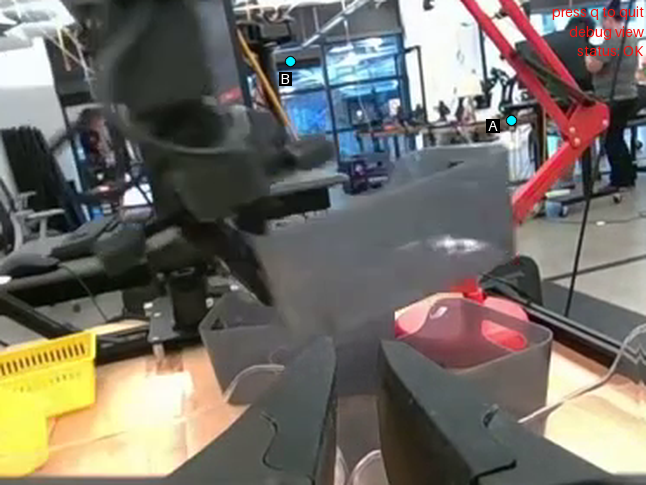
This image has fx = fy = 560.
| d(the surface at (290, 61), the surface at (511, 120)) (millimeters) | 2030 |
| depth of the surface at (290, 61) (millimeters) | 5138 |
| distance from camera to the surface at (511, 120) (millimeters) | 4413 |
